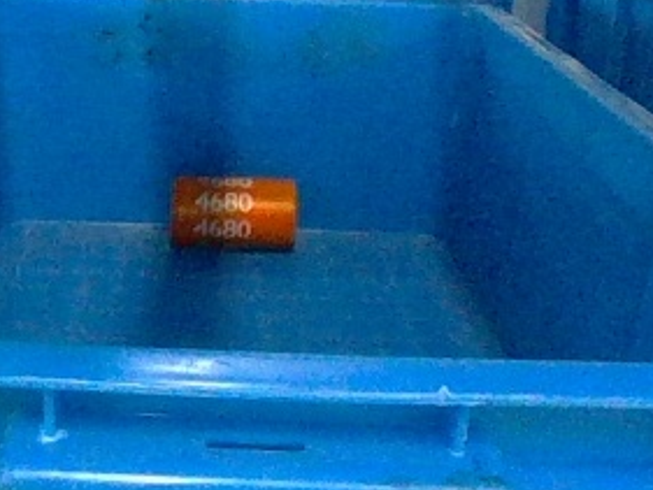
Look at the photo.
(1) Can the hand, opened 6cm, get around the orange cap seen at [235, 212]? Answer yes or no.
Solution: yes
